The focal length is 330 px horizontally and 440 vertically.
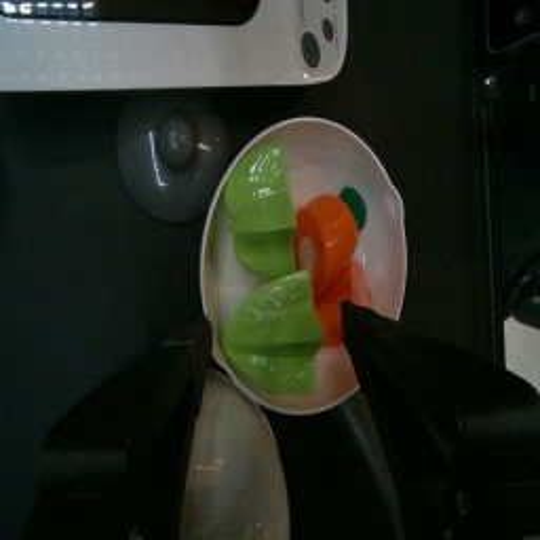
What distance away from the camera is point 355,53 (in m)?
0.206

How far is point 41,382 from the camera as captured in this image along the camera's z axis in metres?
0.157

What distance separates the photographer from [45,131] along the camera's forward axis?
0.150 meters

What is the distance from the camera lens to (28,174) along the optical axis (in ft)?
0.488

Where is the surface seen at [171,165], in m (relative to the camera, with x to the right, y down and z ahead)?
(-0.045, -0.036, 0.149)

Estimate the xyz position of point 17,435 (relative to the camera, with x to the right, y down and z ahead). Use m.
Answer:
(-0.120, 0.058, 0.155)

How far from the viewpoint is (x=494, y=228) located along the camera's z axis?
26.2cm

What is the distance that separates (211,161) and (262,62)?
0.042 m

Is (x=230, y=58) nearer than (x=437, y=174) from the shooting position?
Yes

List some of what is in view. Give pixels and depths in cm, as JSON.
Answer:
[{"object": "small grey lid", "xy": [169, 148], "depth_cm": 14.6}]

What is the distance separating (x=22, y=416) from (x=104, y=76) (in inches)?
4.88

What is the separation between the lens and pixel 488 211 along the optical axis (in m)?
0.258

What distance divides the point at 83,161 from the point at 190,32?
0.068m

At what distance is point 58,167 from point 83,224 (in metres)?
0.022

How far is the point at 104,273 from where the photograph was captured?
0.162 metres

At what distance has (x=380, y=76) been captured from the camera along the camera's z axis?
0.213 meters

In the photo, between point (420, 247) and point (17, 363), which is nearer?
point (17, 363)

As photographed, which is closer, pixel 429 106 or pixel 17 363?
pixel 17 363
